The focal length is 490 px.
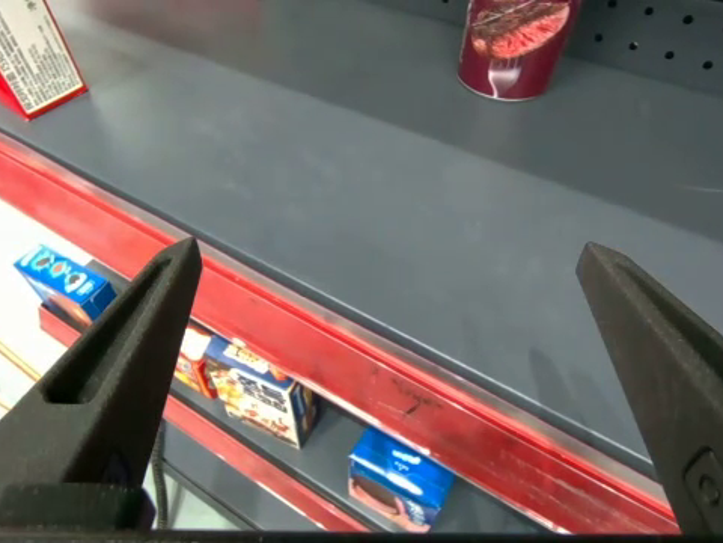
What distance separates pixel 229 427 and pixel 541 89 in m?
0.484

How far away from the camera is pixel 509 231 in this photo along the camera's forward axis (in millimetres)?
292

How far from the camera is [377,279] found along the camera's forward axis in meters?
0.268

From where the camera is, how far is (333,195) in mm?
303

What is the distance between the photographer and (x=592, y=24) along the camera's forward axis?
1.208 ft

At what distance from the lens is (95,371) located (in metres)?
0.084

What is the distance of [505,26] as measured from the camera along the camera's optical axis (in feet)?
1.051

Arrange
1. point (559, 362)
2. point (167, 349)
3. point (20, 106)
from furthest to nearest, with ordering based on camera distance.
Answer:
point (20, 106) → point (559, 362) → point (167, 349)

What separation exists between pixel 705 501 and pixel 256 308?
0.221 meters

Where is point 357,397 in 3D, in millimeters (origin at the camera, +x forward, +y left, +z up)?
(260, 1, -67)

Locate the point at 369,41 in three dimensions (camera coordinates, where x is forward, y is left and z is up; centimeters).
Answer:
(40.9, -0.8, 19.0)

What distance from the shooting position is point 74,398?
0.262 feet

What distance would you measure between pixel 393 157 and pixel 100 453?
0.278m

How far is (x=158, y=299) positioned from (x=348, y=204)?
21.1cm

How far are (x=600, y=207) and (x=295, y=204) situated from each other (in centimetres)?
18.8

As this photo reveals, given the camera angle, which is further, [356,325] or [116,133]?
[116,133]

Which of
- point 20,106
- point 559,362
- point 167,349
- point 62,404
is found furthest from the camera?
point 20,106

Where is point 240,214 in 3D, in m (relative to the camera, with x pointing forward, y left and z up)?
(0.292, 0.071, 0.033)

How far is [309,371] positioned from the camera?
0.888ft

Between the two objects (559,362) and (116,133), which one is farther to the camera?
(116,133)

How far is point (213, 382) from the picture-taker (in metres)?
0.549

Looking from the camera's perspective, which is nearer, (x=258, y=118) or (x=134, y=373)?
(x=134, y=373)
